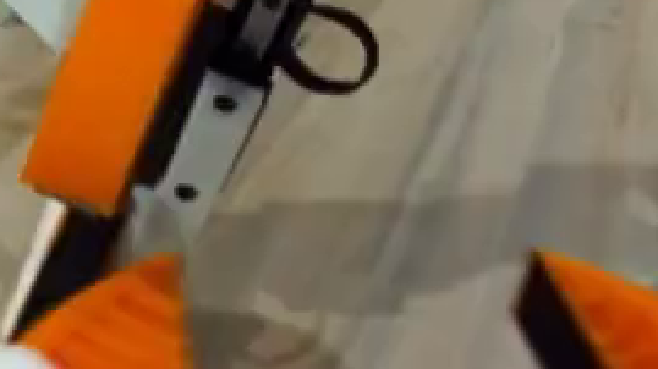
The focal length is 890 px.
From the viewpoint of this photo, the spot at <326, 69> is 662 mm away.
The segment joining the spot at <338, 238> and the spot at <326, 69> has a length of 204 mm.
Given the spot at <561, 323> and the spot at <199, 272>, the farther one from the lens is the spot at <199, 272>.
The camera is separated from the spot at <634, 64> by 731 mm.
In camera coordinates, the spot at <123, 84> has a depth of 164 mm.
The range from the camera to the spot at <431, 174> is 561 mm.
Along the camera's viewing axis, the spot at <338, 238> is 491 mm out.
